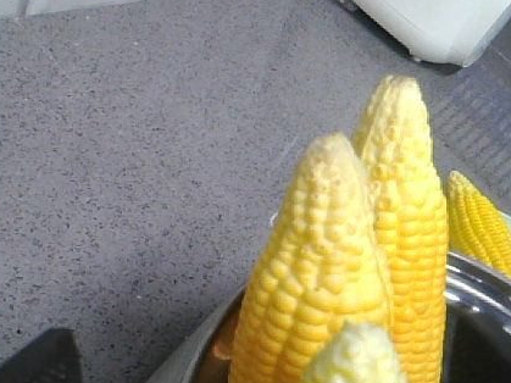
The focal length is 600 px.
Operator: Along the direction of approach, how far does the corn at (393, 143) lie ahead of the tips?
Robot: 6.9 centimeters
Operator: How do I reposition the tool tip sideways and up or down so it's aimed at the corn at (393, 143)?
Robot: right 3.9 centimeters, then up 2.6 centimeters
